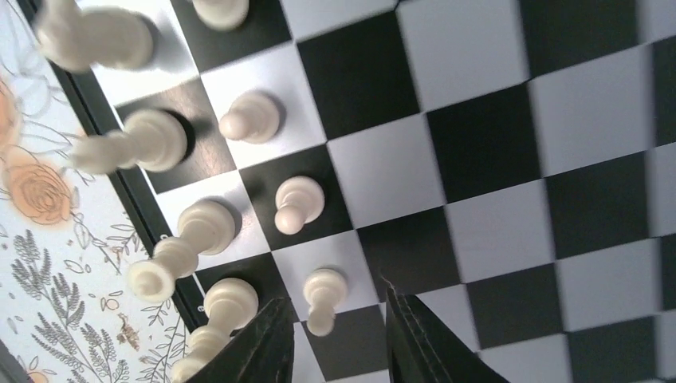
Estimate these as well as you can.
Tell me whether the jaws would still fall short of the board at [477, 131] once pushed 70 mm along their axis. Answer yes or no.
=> No
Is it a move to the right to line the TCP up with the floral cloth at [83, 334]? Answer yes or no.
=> No
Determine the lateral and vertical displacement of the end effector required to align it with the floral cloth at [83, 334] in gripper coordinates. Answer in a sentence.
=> Shift 126 mm to the left and 59 mm down.
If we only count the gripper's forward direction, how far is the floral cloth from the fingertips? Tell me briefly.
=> Close to 43 mm.
